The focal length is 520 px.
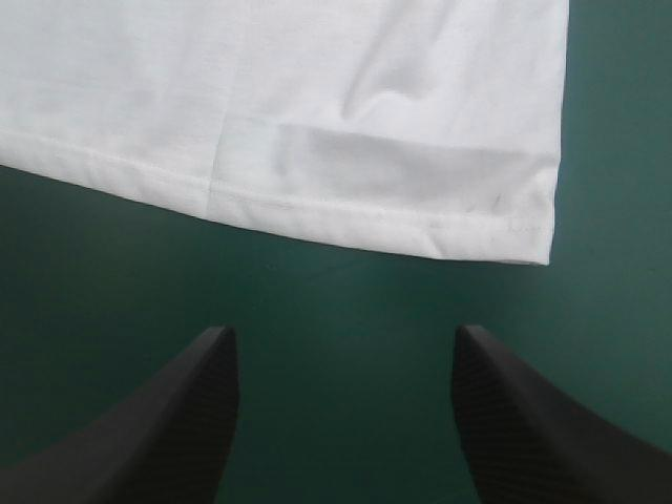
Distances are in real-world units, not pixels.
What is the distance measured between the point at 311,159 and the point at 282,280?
0.207 ft

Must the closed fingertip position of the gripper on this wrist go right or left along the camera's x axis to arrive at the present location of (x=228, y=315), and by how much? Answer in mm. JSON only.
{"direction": "left", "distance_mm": 56}

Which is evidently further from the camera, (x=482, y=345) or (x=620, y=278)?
(x=620, y=278)

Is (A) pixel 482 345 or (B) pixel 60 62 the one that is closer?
(A) pixel 482 345

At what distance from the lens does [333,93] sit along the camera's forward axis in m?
0.237

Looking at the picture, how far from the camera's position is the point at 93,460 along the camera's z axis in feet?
0.227

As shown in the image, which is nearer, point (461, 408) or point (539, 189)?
point (461, 408)

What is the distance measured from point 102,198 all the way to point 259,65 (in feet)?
0.365

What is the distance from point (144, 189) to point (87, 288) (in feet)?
0.209

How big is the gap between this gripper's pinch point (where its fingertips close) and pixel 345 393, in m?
0.141

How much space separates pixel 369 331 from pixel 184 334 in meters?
0.097

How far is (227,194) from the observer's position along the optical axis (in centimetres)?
25.6

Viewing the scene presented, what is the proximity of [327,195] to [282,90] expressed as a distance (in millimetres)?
56

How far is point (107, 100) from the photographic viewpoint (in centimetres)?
27.1

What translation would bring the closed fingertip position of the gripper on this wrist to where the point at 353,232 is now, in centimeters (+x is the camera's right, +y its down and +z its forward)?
(0.7, -3.0, 11.1)

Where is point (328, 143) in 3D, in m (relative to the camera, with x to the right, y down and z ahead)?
(-0.003, -0.038, 0.236)

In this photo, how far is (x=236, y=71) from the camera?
253 mm

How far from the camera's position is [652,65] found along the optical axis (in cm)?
22.3

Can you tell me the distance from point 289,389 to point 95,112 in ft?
0.571

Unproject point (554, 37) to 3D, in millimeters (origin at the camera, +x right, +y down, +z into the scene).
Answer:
(94, -82, 225)

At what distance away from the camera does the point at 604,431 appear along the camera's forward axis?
77mm

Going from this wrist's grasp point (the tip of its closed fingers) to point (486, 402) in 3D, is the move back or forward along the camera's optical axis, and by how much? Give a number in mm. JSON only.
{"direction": "back", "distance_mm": 24}

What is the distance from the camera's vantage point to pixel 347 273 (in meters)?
0.252

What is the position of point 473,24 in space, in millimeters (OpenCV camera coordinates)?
(60, -88, 226)

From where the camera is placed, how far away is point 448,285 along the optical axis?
24.3cm
